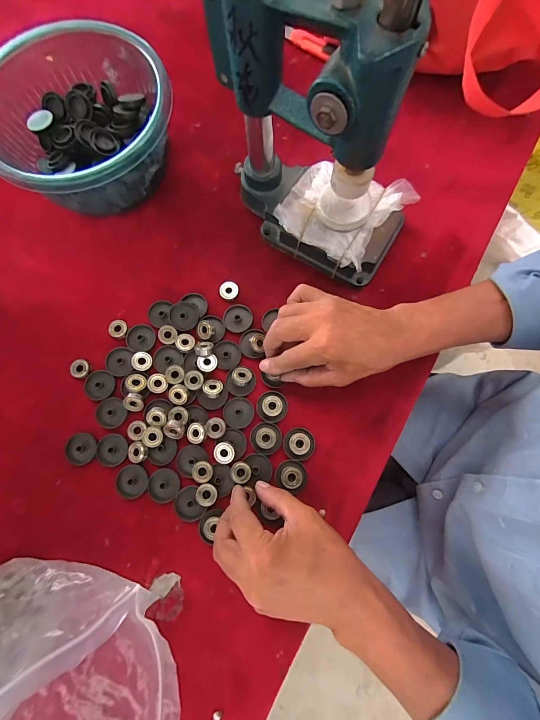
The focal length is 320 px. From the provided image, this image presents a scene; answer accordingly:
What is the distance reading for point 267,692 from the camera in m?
0.289

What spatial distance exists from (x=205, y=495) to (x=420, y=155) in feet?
1.607

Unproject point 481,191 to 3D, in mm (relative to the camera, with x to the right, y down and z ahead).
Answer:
(269, -214, 403)

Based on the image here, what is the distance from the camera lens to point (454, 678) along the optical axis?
0.228 metres

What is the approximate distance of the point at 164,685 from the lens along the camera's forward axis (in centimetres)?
24.1

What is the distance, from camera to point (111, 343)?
364mm

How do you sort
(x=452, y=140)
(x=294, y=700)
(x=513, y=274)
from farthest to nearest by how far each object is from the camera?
(x=294, y=700), (x=452, y=140), (x=513, y=274)

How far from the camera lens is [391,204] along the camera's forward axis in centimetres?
35.6

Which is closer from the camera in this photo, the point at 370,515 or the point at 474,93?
the point at 474,93

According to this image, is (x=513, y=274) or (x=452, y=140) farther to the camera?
(x=452, y=140)

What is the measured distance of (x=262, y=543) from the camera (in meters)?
0.246

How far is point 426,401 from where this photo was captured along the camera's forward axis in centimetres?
44.8

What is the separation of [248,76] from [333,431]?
32.5 cm

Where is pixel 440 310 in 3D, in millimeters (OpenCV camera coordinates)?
(163, -47, 302)

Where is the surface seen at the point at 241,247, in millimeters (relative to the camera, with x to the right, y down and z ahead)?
(-34, -140, 394)

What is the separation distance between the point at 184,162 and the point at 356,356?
346mm

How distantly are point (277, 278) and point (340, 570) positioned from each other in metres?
0.296

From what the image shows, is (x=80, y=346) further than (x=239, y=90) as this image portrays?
Yes

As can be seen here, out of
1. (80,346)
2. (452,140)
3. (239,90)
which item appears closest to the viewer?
(239,90)

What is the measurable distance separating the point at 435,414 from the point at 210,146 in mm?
477

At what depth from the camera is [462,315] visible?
298 mm

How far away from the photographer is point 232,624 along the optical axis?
308 mm

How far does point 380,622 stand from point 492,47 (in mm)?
594
